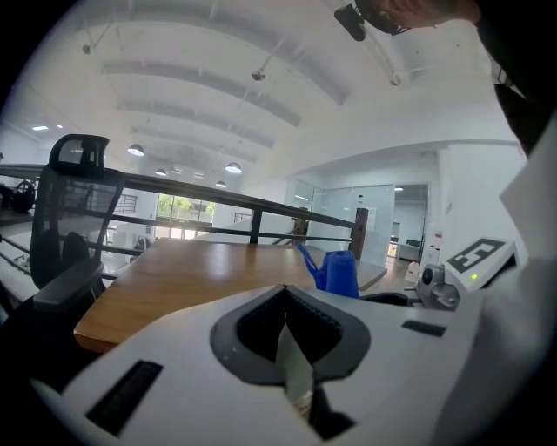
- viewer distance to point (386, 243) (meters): 2.83
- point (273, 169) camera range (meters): 4.16
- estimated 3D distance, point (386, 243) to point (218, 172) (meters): 7.18
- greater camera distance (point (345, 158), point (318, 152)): point (318, 152)
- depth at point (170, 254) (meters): 0.35
